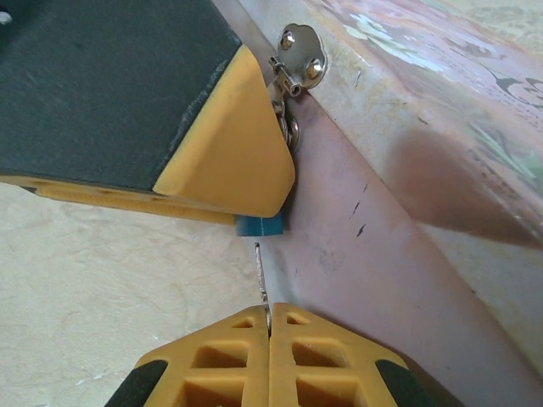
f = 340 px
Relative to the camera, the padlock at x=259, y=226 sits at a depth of 0.100 m.
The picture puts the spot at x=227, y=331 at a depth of 0.076 m.
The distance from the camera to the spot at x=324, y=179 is 0.092 m.
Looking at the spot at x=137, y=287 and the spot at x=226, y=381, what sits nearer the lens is the spot at x=226, y=381.
